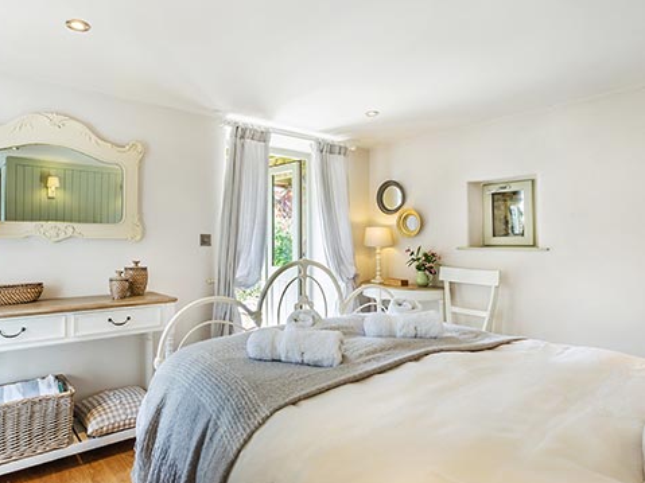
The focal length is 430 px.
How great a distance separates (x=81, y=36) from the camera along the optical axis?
6.89 feet

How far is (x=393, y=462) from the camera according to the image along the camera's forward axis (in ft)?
3.15

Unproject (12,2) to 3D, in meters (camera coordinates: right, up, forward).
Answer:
(-1.34, 1.03, 1.78)

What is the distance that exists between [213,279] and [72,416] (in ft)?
4.42

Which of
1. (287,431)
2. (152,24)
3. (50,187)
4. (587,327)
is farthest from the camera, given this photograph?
(587,327)

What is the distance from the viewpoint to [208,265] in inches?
131

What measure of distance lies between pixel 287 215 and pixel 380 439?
10.7ft

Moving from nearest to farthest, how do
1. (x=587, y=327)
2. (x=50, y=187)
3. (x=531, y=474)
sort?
(x=531, y=474), (x=50, y=187), (x=587, y=327)

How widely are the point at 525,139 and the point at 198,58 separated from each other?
2563 millimetres

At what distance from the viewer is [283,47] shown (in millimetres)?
2271

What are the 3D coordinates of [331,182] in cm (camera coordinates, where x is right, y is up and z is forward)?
(9, 57, 412)

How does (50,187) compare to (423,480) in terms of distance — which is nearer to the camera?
(423,480)

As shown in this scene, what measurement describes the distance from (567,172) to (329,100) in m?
1.85

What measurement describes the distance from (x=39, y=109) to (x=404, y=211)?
10.1ft

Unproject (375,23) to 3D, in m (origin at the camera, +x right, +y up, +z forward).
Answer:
(0.25, 1.03, 2.03)

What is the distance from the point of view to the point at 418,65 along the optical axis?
252cm

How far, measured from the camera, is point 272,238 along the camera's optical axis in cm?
410

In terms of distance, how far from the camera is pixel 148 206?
3.06 meters

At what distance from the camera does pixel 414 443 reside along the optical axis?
1022 millimetres

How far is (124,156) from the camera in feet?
9.58

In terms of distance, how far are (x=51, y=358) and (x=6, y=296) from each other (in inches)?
21.9

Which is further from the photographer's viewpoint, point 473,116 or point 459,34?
point 473,116
